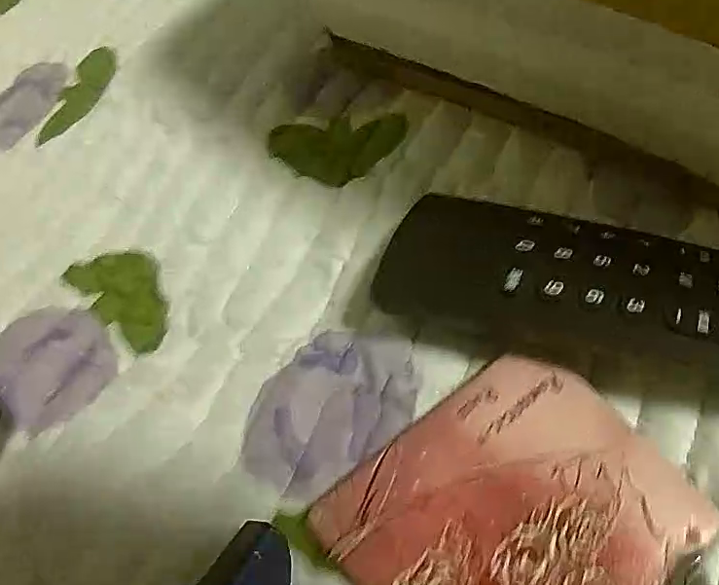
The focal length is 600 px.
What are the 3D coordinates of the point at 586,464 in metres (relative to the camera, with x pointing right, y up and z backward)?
(0.049, -0.038, -0.120)

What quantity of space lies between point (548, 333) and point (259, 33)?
17.2 centimetres

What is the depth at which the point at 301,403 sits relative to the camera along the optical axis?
15.0 centimetres

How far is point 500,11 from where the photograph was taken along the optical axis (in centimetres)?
13.2

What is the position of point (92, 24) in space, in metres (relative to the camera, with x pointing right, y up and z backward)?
(-0.133, 0.126, -0.245)

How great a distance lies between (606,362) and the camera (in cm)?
13.3

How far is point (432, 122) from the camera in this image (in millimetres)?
187

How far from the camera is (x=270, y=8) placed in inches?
9.02

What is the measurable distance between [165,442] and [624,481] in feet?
0.371

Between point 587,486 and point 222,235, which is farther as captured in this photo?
point 222,235

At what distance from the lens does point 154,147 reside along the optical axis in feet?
0.681

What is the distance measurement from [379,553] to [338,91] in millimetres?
151

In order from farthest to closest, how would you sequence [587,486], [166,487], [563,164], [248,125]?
[248,125], [563,164], [166,487], [587,486]

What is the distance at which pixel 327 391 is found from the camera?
150mm

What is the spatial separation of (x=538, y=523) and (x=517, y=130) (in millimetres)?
116

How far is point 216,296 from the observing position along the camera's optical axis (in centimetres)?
17.4

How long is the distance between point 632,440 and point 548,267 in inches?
1.75

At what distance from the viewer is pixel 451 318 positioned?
0.440 ft

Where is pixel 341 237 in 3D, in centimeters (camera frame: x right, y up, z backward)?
(-0.5, 1.6, -17.5)

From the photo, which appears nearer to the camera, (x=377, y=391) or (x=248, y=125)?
(x=377, y=391)

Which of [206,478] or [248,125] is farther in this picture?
[248,125]

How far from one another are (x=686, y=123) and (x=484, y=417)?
84mm

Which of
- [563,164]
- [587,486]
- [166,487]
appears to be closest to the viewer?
[587,486]
